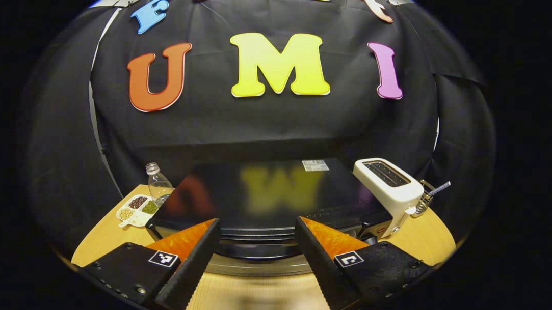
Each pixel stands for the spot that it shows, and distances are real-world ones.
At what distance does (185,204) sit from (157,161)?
46.8cm

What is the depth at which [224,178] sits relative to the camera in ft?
0.82

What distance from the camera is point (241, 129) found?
50.2 cm

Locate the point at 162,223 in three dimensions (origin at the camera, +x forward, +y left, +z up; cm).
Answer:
(14.3, 13.2, -9.5)

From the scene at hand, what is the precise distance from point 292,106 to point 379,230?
0.45 meters

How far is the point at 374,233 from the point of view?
153 mm

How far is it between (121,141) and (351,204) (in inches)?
32.18

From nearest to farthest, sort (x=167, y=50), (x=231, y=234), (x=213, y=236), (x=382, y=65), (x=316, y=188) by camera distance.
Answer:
(x=213, y=236), (x=231, y=234), (x=316, y=188), (x=167, y=50), (x=382, y=65)

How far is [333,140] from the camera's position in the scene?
1.778ft

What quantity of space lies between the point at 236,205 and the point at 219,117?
0.39m

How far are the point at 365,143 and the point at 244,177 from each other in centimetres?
51.3

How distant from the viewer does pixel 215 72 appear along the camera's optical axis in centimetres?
44.6

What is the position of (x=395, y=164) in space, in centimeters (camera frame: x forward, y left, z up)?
(61.0, -56.0, -5.2)

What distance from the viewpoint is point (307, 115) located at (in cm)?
51.0

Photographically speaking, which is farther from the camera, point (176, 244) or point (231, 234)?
point (231, 234)

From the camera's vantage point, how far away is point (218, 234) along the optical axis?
0.410ft

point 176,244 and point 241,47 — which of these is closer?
point 176,244

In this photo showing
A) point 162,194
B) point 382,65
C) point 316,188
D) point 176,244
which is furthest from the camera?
point 382,65

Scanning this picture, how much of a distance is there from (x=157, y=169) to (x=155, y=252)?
289 millimetres

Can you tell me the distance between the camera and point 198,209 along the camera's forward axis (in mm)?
176

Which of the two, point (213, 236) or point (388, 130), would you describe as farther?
point (388, 130)

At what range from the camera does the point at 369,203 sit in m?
0.18

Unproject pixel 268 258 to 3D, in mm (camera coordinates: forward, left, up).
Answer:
(139, 4, -123)
